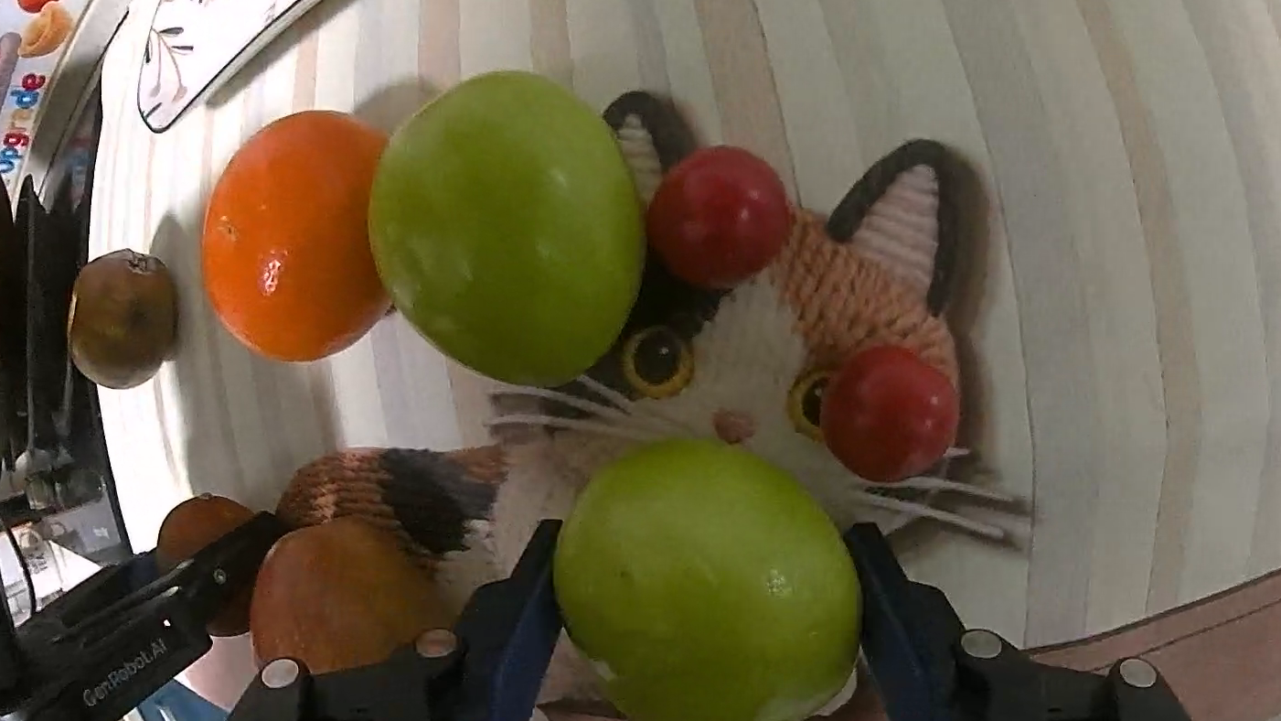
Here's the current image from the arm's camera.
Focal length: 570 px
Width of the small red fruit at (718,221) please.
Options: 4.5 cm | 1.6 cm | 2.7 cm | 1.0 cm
2.7 cm

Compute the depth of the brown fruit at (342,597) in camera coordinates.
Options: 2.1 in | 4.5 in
4.5 in

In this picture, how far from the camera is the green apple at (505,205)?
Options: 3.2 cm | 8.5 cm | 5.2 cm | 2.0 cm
8.5 cm

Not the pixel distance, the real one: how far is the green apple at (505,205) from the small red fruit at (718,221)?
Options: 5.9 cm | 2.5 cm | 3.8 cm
3.8 cm

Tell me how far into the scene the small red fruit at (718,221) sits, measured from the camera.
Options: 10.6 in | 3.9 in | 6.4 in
3.9 in

